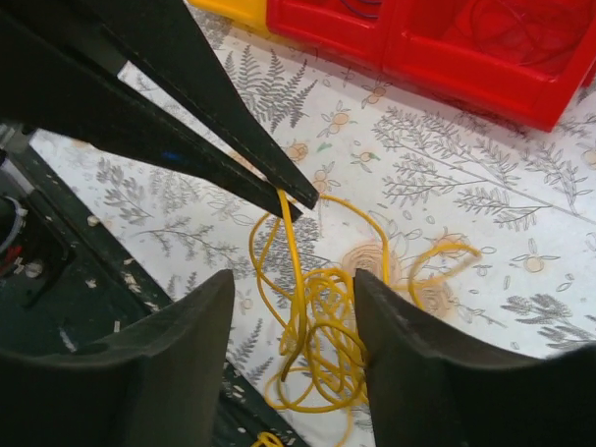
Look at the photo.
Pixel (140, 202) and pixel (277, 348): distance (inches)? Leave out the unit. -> 7.6
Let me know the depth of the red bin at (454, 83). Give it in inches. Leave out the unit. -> 9.8
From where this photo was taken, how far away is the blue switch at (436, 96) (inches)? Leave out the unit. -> not in the image
